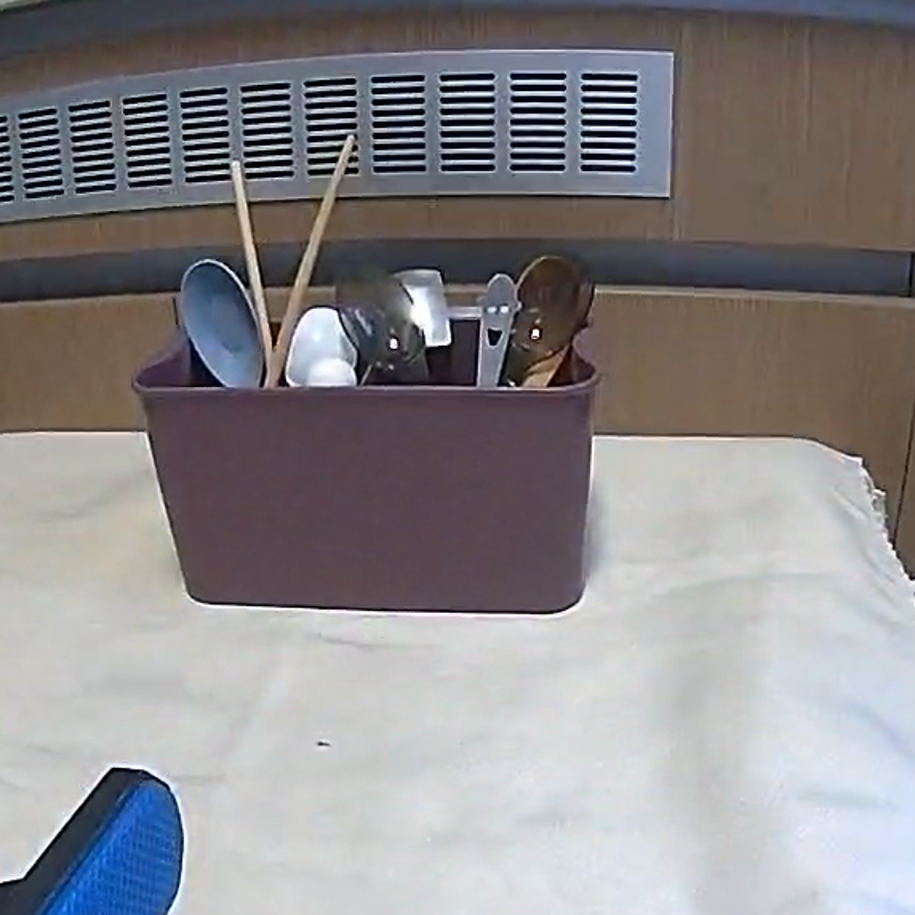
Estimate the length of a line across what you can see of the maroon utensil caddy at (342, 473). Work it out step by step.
True span ≈ 18.0 cm
Endpoints: (156, 468), (590, 480)
Apparent span = √((590 - 156)² + (480 - 468)²) = 434 px
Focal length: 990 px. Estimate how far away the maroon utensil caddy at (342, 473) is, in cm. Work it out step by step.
Depth = focal length × true span / apparent span = 990 × 18.0 / 434 = 41.1 cm
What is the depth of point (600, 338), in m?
0.55
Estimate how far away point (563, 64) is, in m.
0.49
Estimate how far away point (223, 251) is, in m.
0.53
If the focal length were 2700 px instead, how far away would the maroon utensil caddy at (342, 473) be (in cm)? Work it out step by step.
Depth = focal length × true span / apparent span = 2700 × 18.0 / 434 = 112.0 cm
